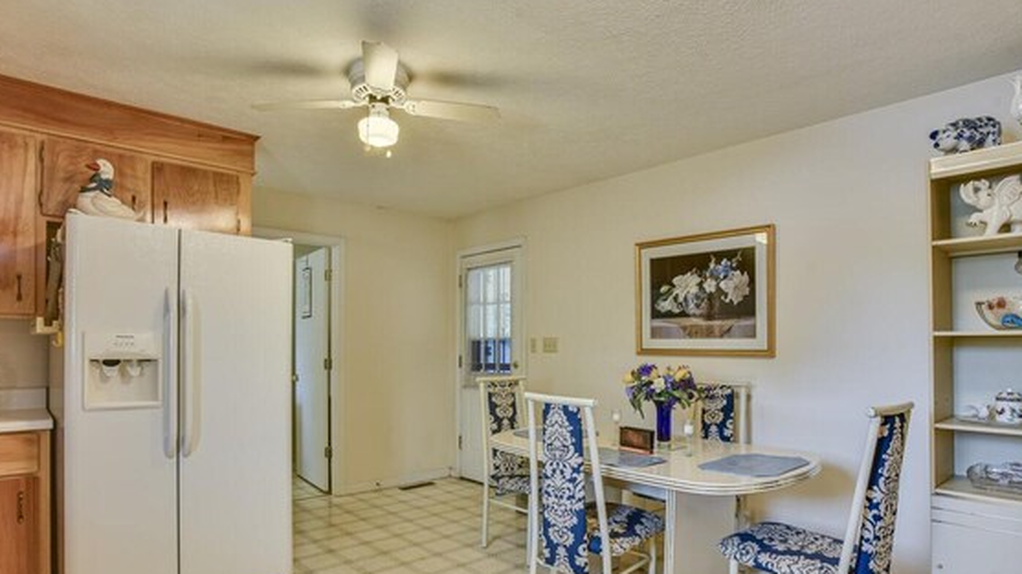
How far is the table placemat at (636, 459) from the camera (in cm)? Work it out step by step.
Edge pixels: (599, 456), (664, 462)
Physical size ≈ 28.8 cm
Size in pixels = √((664 - 599)² + (462 - 456)²) = 65 px
Focal length ≈ 590 px
Distance = focal length · physical size / size in pixels = 590 · 28.8 / 65 = 261.4 cm
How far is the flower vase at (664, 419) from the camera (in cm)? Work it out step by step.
Edge pixels: (664, 401), (664, 443)
Physical size ≈ 20.4 cm
Size in pixels = 443 - 401 = 42 px
Distance = focal length · physical size / size in pixels = 590 · 20.4 / 42 = 286.6 cm
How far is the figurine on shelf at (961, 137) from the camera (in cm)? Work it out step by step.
Edge pixels: (929, 141), (1002, 126)
Physical size ≈ 30.1 cm
Size in pixels = √((1002 - 929)² + (141 - 126)²) = 75 px
Distance = focal length · physical size / size in pixels = 590 · 30.1 / 75 = 236.8 cm
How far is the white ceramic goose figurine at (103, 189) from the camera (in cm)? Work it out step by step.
Edge pixels: (74, 209), (136, 209)
Physical size ≈ 27.5 cm
Size in pixels = 136 - 74 = 62 px
Distance = focal length · physical size / size in pixels = 590 · 27.5 / 62 = 261.7 cm
